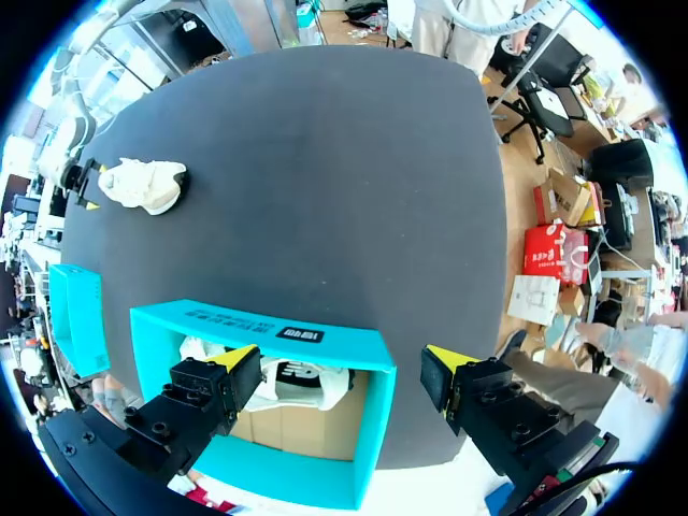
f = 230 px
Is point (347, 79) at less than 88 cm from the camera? Yes
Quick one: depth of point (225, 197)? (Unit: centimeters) About 36.4 cm
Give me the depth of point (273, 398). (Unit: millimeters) About 243 mm
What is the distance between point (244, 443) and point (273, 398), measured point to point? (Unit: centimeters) About 24.6 cm
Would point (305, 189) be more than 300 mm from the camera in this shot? Yes
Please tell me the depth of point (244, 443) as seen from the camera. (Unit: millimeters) About 327 mm
